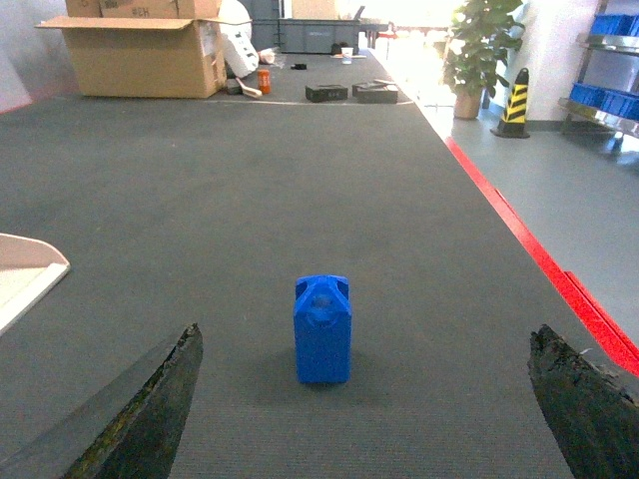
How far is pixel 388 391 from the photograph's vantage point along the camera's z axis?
1.107 feet

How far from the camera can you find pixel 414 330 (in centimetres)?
40.4

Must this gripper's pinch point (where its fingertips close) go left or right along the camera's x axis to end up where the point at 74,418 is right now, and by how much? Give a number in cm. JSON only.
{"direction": "left", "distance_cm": 5.1}

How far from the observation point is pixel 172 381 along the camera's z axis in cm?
8.1

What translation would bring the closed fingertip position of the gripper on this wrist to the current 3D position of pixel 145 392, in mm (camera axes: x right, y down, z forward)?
(-42, 4, -28)

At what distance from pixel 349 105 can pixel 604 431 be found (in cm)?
138.7

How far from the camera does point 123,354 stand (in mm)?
378

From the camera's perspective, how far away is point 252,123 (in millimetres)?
1135

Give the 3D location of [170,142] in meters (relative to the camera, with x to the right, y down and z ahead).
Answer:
(-0.380, -0.259, 0.977)

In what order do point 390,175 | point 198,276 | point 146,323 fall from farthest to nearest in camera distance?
point 390,175 → point 198,276 → point 146,323

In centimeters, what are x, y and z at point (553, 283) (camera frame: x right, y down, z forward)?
(27.8, 4.5, 47.9)

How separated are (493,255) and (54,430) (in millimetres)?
546

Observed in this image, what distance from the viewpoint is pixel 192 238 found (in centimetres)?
56.9

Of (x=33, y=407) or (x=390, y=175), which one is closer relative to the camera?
(x=33, y=407)

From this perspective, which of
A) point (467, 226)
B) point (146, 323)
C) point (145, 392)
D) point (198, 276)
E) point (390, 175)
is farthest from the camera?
point (390, 175)

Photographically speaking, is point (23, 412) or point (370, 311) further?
point (370, 311)

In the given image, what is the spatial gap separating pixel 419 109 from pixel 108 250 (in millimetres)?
1074

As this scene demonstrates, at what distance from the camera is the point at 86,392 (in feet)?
1.11

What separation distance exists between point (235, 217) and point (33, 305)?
0.29m

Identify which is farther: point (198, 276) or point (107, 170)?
point (107, 170)

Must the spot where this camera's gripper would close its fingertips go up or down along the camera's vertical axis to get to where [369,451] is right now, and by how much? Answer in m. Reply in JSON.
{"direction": "down", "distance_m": 0.128}

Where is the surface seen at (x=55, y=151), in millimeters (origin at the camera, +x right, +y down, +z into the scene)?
(-623, -223, 916)

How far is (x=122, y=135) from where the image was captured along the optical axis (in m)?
1.03

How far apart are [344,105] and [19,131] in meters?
0.95

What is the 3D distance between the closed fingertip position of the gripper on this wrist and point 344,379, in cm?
25.7

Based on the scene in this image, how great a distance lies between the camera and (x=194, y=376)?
0.10 meters

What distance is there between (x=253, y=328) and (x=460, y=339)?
8.21 inches
